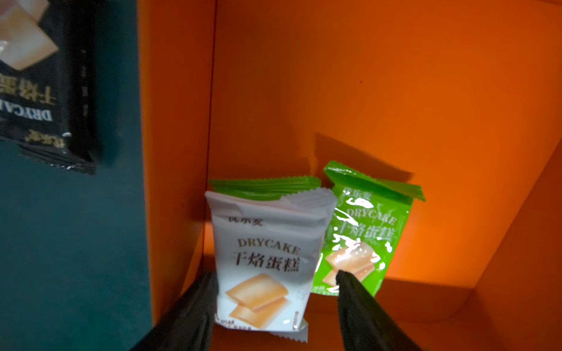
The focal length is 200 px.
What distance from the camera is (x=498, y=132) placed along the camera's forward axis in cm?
10.6

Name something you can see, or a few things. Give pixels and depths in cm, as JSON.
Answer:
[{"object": "white cookie packet", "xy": [266, 261], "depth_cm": 8.8}]

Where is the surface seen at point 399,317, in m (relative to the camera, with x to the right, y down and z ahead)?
(0.084, 0.095, 0.146)

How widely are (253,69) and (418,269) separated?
15.1cm

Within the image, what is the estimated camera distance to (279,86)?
0.318 ft

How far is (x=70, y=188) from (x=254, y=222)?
4.47 inches

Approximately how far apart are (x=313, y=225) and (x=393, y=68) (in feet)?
0.259

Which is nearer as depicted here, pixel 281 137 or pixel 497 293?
pixel 281 137

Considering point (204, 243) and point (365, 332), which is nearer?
point (365, 332)

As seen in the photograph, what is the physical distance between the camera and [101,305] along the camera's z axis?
0.140 meters

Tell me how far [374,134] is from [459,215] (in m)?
0.073

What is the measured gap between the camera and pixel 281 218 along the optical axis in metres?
0.084

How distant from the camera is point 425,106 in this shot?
3.97 inches

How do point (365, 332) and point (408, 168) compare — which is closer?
point (365, 332)

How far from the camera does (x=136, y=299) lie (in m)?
0.139

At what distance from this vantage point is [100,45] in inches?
3.56

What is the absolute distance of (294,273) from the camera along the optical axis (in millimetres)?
90

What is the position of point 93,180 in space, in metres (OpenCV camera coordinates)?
(-0.106, 0.003, 0.111)
